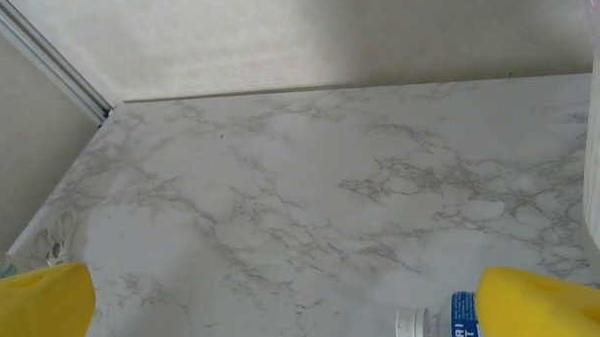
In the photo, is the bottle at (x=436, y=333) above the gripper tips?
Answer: no
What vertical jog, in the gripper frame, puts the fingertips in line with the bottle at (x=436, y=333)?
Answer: 18.9 centimetres down
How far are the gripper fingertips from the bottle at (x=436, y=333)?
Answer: 26.1 centimetres
